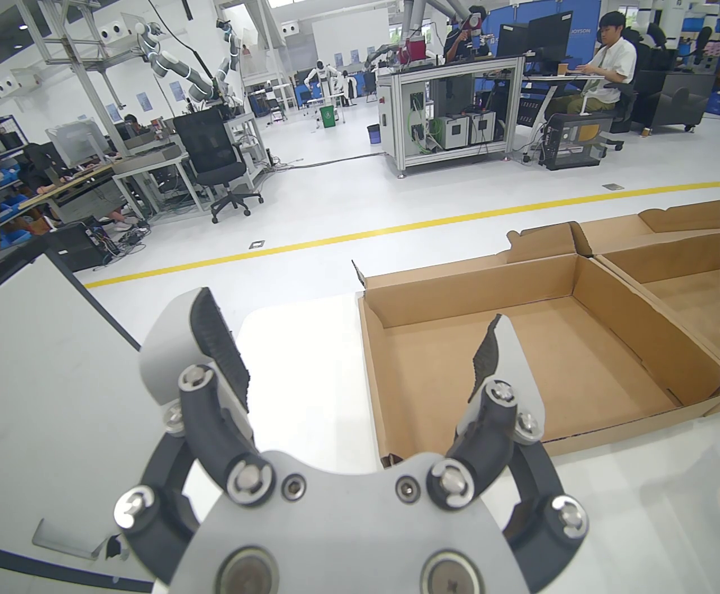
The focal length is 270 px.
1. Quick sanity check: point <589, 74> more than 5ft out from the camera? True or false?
true
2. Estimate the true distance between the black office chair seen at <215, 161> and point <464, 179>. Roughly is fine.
about 8ft
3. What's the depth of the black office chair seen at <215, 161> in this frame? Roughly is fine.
about 9ft
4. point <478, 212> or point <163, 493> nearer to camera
point <163, 493>
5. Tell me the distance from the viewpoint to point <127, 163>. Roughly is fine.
about 9ft
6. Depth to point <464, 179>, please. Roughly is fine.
about 8ft
